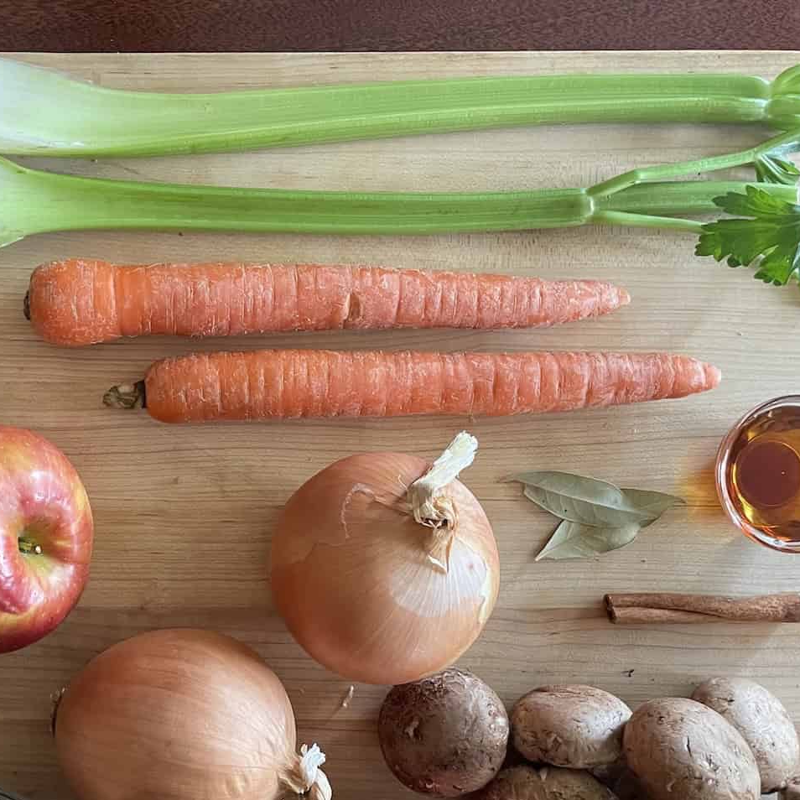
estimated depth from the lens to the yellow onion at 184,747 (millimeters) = 499
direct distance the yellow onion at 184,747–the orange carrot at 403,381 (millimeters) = 162
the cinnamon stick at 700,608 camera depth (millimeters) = 560
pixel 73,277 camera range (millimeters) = 548
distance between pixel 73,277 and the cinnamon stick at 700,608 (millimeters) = 261
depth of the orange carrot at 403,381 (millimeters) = 563
